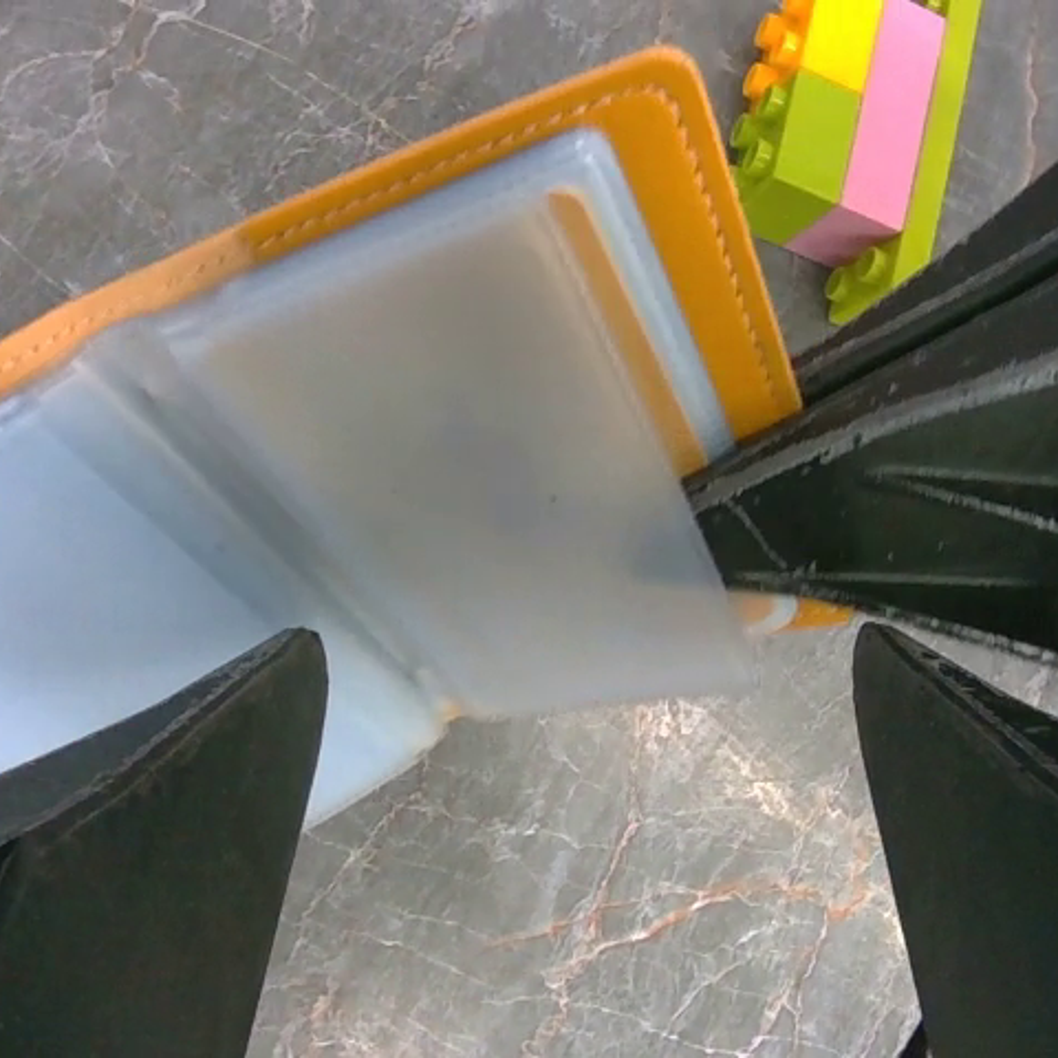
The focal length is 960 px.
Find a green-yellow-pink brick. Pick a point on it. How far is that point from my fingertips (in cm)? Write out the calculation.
Where the fingertips would meet: pixel (587, 651), depth ~ 14.9 cm
Green-yellow-pink brick: pixel (851, 109), depth ~ 24.5 cm
Ahead = object depth - fingertip depth = 24.5 - 14.9 = 9.6 cm
Right of the fingertips ~ 6.7 cm
Down from the fingertips ~ -12.8 cm
Distance = sqrt(ahead**2 + right**2 + down**2) = sqrt(9.6**2 + 6.7**2 + (-12.8)**2) = 17.3 cm
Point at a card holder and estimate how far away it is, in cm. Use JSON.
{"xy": [311, 419], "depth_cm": 12.6}
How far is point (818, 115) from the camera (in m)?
0.242
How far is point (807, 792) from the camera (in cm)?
26.3
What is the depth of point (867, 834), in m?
0.268
